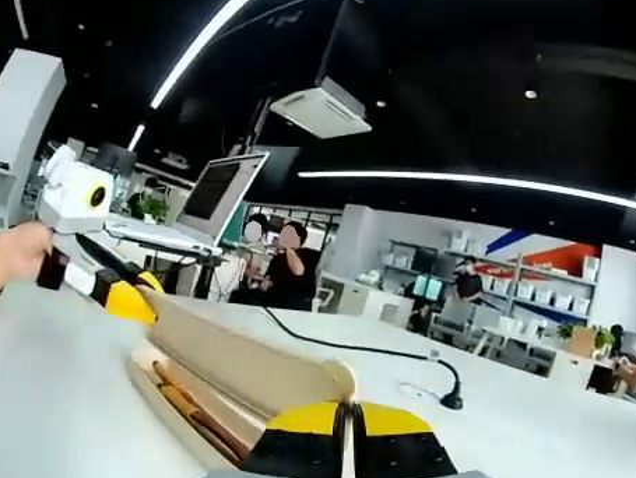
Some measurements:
From the camera, how far is the surface at (509, 270)? Use a full sentence.
Answer: The range from the camera to the surface at (509, 270) is 401 cm.
Report the depth value at the surface at (164, 368). Use a full sentence.
Answer: The photo places the surface at (164, 368) at a depth of 25 cm.
Quick one: depth of the surface at (127, 338)? Use a full sentence.
Answer: The range from the camera to the surface at (127, 338) is 30 cm.
